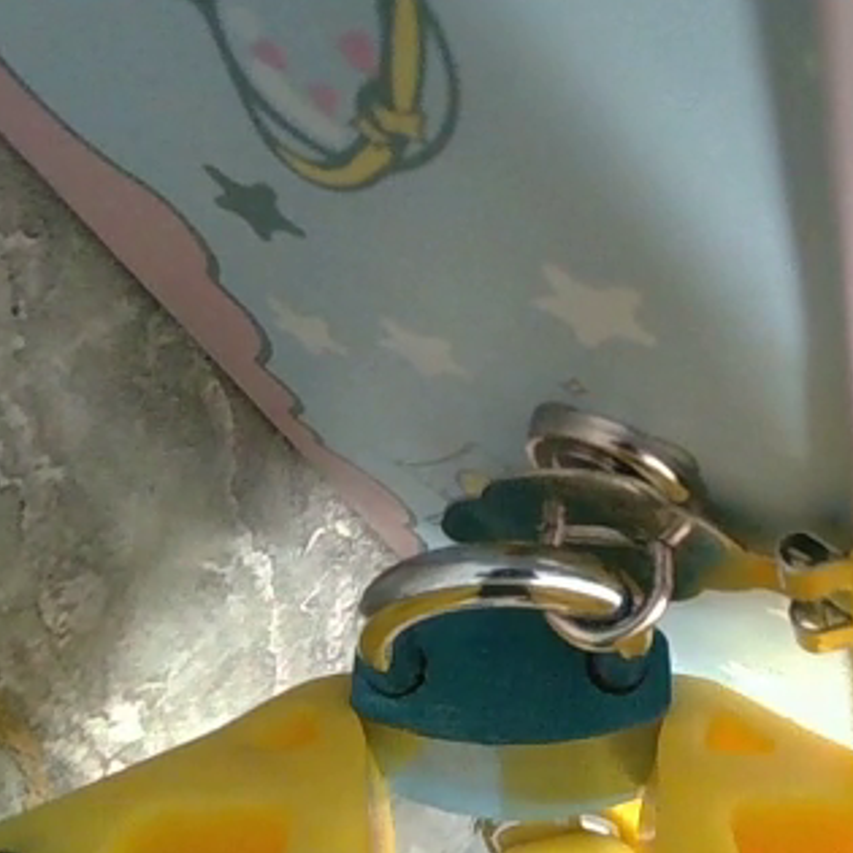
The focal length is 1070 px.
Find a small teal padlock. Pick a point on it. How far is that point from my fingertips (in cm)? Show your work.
Where the fingertips would meet: pixel (510, 750), depth ≈ 9.3 cm
Small teal padlock: pixel (515, 681), depth ≈ 8.4 cm
Ahead = object depth − fingertip depth = 8.4 − 9.3 = -0.9 cm
Right of the fingertips ≈ 0.0 cm
Down from the fingertips ≈ -0.9 cm
Total distance = √(ahead² + right² + down²) = √((-0.9)² + 0.0² + (-0.9)²) = 1.3 cm
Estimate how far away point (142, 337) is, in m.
0.09
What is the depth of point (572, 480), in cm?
7.9
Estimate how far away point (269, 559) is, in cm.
11.3
